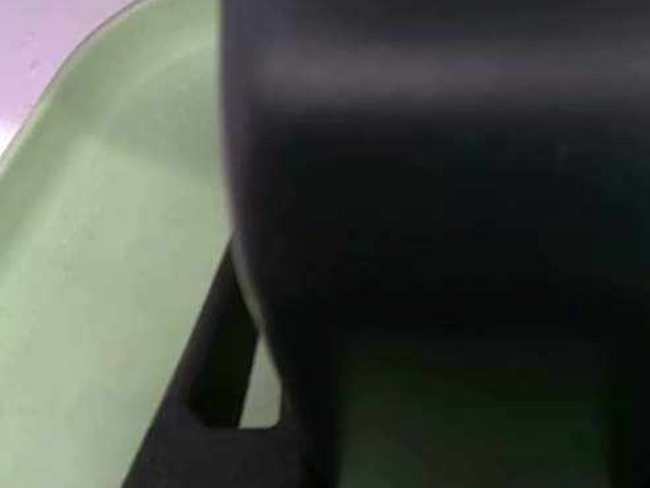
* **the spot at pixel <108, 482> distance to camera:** 15.0 centimetres
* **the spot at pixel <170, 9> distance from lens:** 18.0 centimetres
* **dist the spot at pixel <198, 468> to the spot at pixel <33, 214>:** 11.2 centimetres
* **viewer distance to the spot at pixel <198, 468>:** 7.8 centimetres
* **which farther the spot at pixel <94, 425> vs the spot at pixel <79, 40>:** the spot at pixel <79, 40>
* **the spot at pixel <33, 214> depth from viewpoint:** 17.6 centimetres
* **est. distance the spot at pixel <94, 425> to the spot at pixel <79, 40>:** 9.3 centimetres
